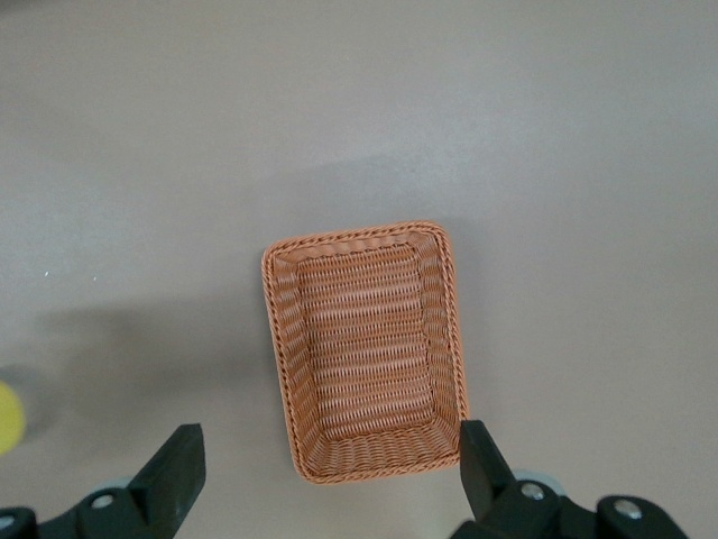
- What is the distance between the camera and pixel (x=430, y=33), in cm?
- 57.5 centimeters
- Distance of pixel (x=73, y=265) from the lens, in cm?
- 60.8 centimeters
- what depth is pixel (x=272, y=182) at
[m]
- 0.598 meters
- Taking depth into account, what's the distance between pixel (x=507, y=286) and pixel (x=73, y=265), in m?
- 0.617 meters
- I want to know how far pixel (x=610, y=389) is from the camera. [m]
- 0.640 meters
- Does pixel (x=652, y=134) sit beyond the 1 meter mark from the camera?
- no
